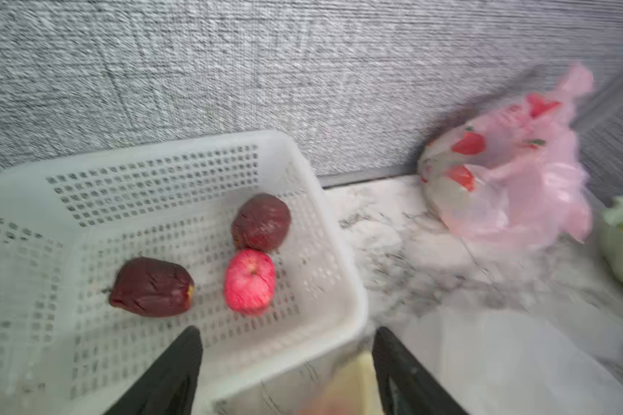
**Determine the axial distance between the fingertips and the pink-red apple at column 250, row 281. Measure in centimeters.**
13.6 cm from the fingertips.

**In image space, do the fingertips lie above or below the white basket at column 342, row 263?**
In the 2D image, the fingertips are below the white basket at column 342, row 263.

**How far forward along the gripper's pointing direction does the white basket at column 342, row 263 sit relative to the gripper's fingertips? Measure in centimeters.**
Still 13.8 cm.

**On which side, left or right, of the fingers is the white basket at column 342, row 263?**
From what I can see, right.

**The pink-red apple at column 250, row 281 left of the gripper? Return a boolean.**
True

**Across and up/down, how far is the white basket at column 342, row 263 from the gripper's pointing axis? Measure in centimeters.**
The sideways and vertical offset from the gripper's axis to the white basket at column 342, row 263 is 6.2 cm right and 8.5 cm down.

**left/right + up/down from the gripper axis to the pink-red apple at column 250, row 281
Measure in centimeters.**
Move the gripper 3.4 cm left and 10.6 cm down.

